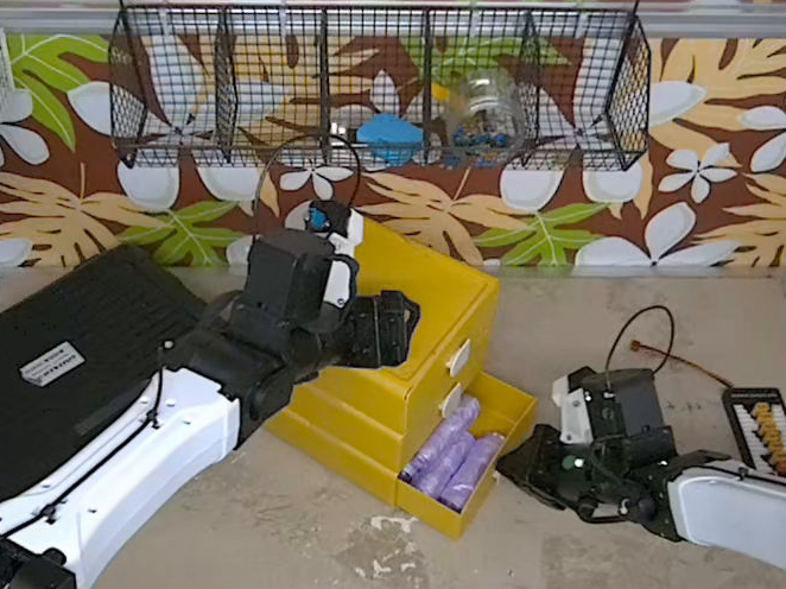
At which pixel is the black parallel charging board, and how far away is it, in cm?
(773, 445), 103.9 cm
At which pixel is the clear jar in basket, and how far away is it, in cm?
(487, 119), 99.7 cm
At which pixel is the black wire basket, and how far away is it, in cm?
(329, 70), 99.1 cm
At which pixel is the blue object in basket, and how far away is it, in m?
(393, 140), 0.957 m
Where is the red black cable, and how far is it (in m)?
(636, 346), 1.149 m
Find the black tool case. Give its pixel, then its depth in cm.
(2, 390), 100.7 cm
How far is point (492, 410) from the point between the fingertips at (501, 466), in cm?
8.6
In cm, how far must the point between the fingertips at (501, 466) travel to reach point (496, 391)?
10.2
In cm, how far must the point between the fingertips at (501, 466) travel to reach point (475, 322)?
18.4
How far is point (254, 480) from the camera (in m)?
1.026
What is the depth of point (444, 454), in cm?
98.1
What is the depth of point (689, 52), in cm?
100.7
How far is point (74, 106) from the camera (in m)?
1.060
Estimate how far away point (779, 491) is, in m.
0.614
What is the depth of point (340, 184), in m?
1.159
